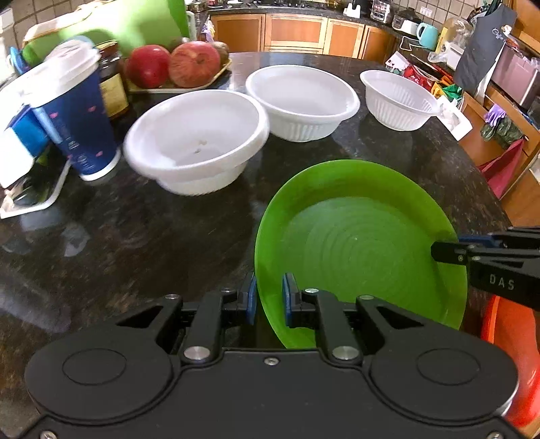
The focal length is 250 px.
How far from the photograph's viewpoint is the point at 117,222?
0.710 feet

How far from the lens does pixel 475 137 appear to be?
112.9 cm

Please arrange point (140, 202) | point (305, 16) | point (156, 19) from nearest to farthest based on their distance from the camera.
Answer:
point (140, 202) < point (156, 19) < point (305, 16)

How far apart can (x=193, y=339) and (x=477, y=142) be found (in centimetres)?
174.9

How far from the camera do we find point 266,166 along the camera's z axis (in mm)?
267

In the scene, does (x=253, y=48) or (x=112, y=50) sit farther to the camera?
(x=253, y=48)

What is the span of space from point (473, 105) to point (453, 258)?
1610 millimetres

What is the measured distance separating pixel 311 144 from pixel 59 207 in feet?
1.057

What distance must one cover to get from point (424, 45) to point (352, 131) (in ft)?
6.946

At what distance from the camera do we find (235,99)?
234 mm

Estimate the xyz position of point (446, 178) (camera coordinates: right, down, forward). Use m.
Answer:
(0.240, -0.060, 0.286)

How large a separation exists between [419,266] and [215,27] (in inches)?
98.52

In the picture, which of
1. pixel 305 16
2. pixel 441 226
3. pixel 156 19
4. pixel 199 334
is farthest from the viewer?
pixel 305 16

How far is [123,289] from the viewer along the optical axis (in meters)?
0.180

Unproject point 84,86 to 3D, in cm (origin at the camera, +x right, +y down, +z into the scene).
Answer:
(-18.0, -12.8, 16.2)

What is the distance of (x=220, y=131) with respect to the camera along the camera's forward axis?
0.259 meters

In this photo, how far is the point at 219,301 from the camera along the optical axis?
0.302 ft

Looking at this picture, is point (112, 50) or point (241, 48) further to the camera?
point (241, 48)

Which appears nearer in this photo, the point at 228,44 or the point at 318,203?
the point at 318,203

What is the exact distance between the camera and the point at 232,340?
16.8cm

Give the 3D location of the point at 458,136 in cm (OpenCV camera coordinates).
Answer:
(113.9, -52.2, 117.4)

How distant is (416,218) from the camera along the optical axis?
0.208m

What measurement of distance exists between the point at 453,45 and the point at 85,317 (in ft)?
7.058
